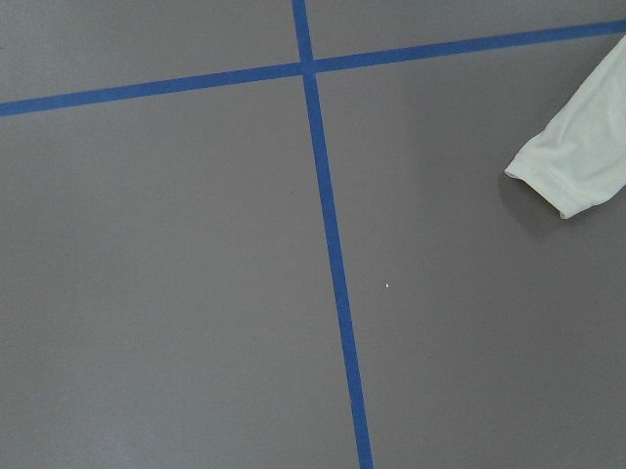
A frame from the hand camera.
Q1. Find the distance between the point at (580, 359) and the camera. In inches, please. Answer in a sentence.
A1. Looking through the camera, the point at (580, 359) is about 13.8 inches away.

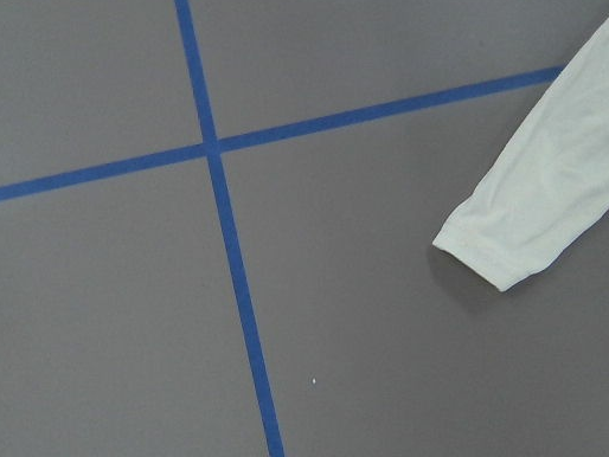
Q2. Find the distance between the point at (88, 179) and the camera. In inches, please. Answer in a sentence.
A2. Looking through the camera, the point at (88, 179) is about 15.1 inches away.

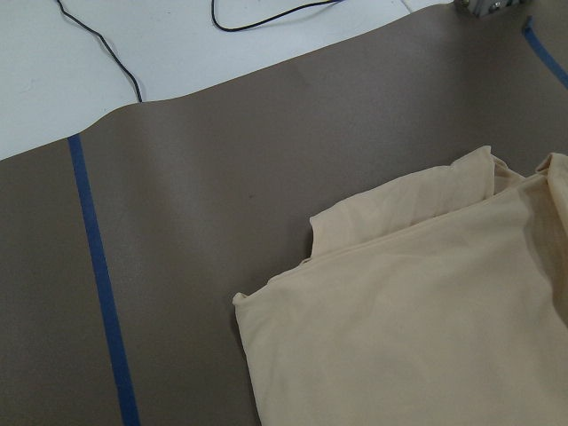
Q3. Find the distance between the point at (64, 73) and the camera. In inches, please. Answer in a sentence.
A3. Looking through the camera, the point at (64, 73) is about 20.8 inches away.

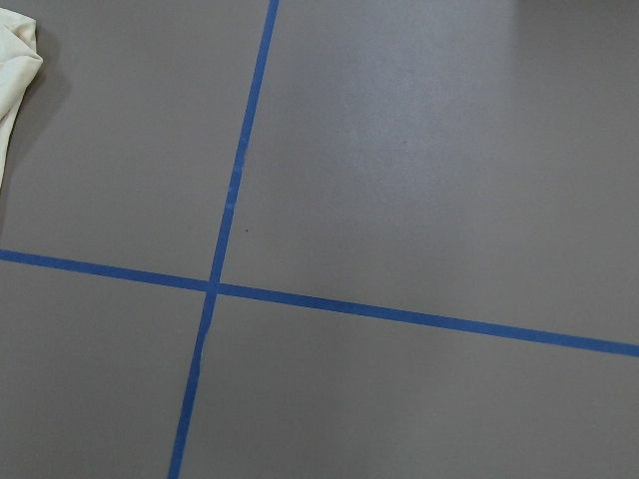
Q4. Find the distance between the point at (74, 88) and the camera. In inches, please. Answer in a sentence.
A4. Looking through the camera, the point at (74, 88) is about 18.7 inches away.

